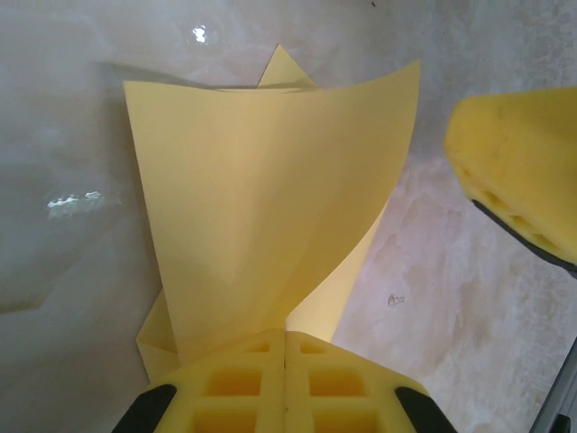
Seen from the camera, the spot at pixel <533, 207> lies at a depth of 9.3 cm.
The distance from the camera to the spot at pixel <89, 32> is 7.7 cm.
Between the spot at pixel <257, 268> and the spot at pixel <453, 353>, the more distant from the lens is the spot at pixel <453, 353>.
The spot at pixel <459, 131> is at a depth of 9.1 cm.
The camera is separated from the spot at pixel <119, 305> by 8.4 cm.
